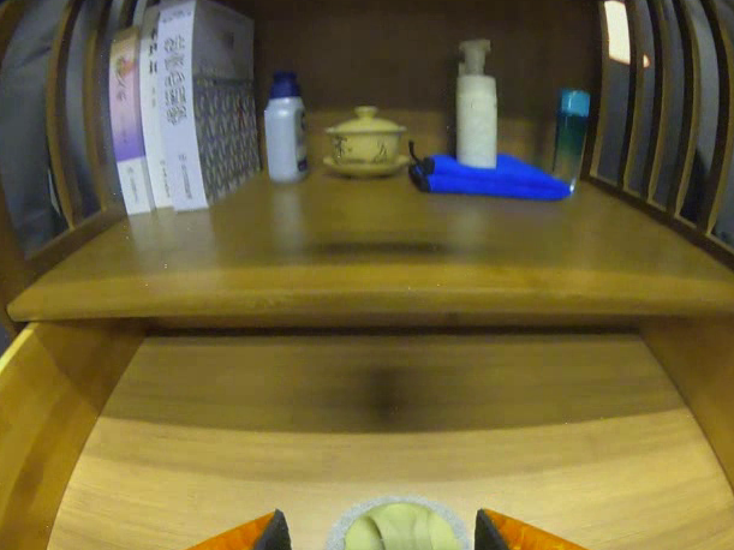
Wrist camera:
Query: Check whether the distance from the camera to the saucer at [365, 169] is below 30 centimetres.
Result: no
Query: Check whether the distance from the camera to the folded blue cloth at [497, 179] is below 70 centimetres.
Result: yes
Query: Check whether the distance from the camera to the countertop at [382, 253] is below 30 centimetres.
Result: yes
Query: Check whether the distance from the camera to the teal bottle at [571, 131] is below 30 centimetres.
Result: no
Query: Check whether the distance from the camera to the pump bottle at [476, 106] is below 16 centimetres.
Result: no
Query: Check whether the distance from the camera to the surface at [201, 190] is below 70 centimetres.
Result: yes
